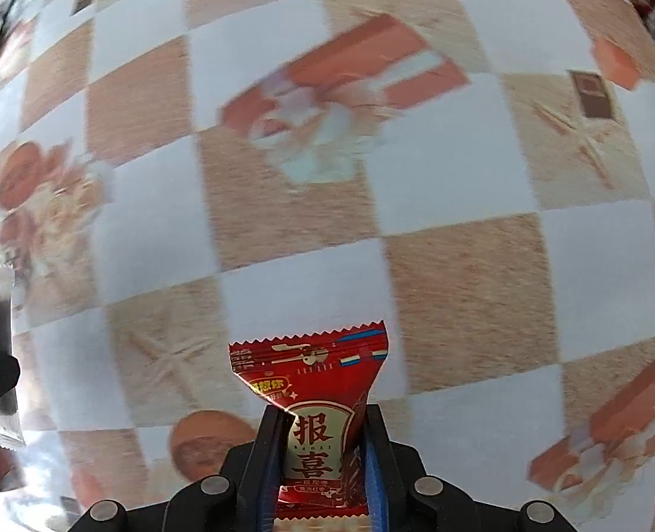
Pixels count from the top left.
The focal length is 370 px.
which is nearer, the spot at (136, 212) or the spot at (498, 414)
spot at (498, 414)
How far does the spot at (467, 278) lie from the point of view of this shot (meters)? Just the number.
0.137
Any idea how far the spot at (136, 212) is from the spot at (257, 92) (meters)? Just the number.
0.077
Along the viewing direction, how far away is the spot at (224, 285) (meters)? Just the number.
0.148
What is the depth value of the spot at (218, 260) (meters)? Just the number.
0.148
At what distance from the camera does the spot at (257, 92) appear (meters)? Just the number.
0.148
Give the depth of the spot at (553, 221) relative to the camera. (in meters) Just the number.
0.133
